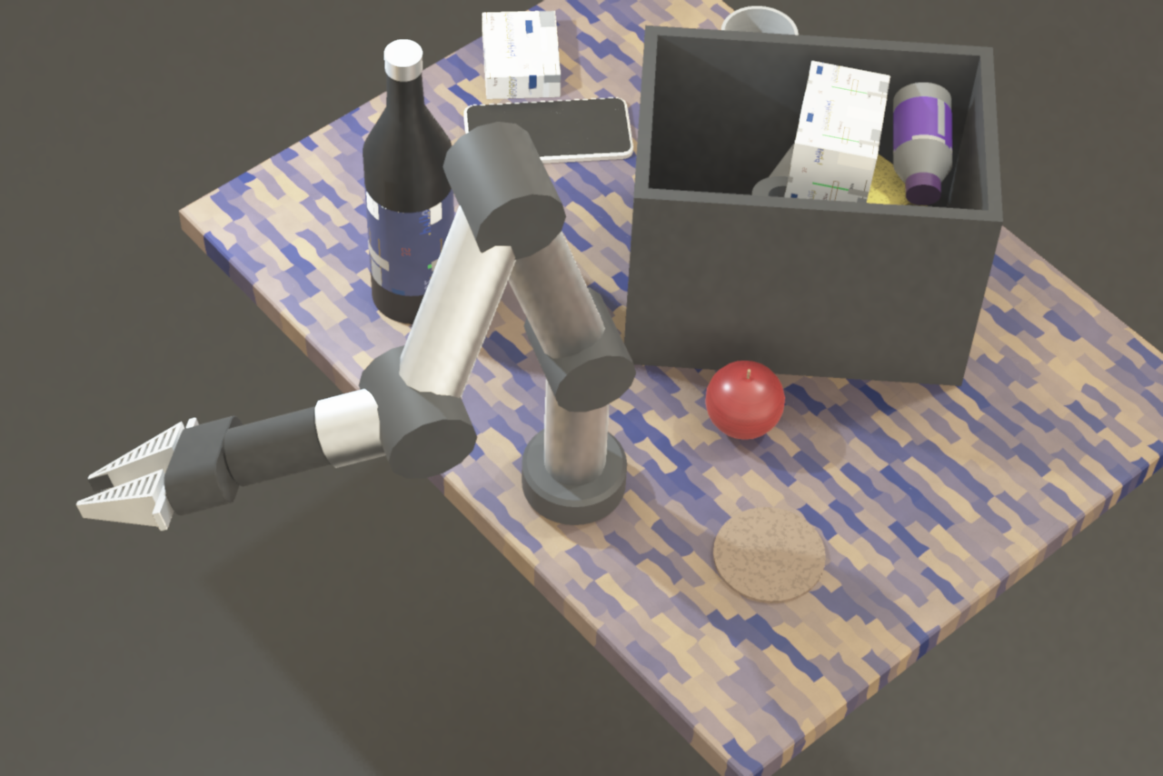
| true distance the coaster @ (769,555) to the bottle @ (922,140) (m) | 0.37 |
| the spot at (249,732) distance from the box @ (838,134) (m) | 1.13 |
| depth reading for the bottle @ (922,140) (m) | 2.04 |
| the coaster @ (769,555) depth estimate (m) | 2.01 |
| depth difference (the spot at (249,732) farther than the spot at (446,477)) (m) | 0.68 |
| depth to the box @ (838,134) (m) | 1.99 |
| distance camera to the spot at (641,185) (m) | 1.97 |
| measured depth of the spot at (1041,351) (m) | 2.15 |
